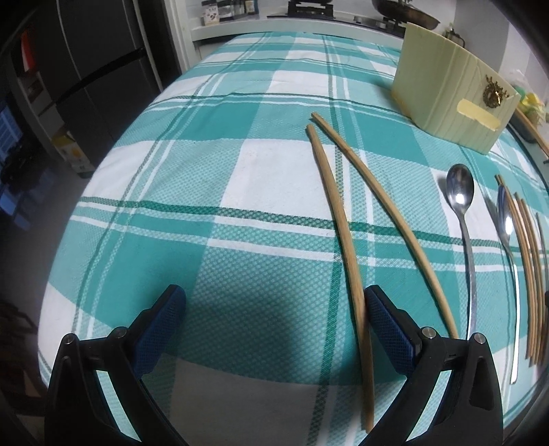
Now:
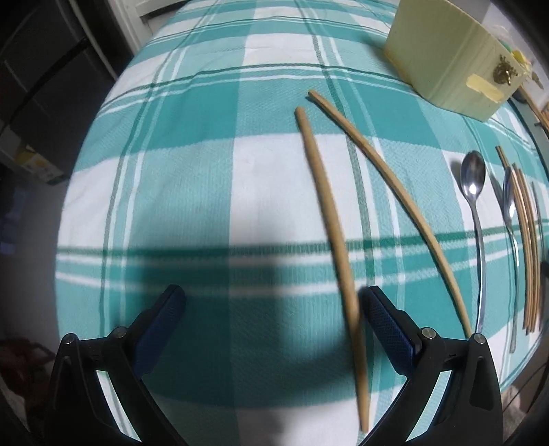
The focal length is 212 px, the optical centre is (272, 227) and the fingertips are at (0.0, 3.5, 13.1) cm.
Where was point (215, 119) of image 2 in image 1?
[234, 125]
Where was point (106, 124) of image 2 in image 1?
[150, 118]
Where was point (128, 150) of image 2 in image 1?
[163, 137]
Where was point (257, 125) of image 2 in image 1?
[265, 133]
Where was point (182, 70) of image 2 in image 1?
[218, 90]
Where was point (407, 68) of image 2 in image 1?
[407, 104]
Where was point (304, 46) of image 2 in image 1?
[320, 83]
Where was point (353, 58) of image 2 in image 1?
[360, 95]
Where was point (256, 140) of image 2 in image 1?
[261, 142]
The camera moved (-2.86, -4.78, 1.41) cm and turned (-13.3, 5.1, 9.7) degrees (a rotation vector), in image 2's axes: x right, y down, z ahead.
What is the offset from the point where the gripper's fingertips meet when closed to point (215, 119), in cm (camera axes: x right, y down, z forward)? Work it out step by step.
Same point in image 1: (234, 125)
Lens distortion: large, but it has little effect on this depth
With the camera's turn undone = (234, 125) rotated by (13.3, -5.1, -9.7) degrees = (182, 63)
Parallax in y = 63 - 119 = -56 px
Pixels from centre = 63 - 227 = -164 px
Depth = (focal length · move down - pixels from centre · move ahead) / parallax = (212 · (-4.78) - (-164) · 1.41) / (-56) = (-1013.36 - (-231.24)) / (-56) = -782.12 / (-56) = 14.0 cm
Right of the camera ≈ -4.2 cm
Down from the camera ≈ -8.1 cm
Offset = (right, down, depth) - fingertips = (-4.2, -8.1, 14.0) - (0.0, 3.5, 13.1) = (-4.2, -11.6, 0.9) cm
Between the fingers? no
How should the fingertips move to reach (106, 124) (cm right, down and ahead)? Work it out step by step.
Same point in image 1: (150, 118)
Lens distortion: too large to triangulate
Estimated depth ≈ 15.1 cm
Right of the camera ≈ -17.3 cm
Down from the camera ≈ -10.7 cm
Offset = (right, down, depth) - fingertips = (-17.3, -10.7, 15.1) - (0.0, 3.5, 13.1) = (-17.3, -14.2, 2.0) cm
Between the fingers? no
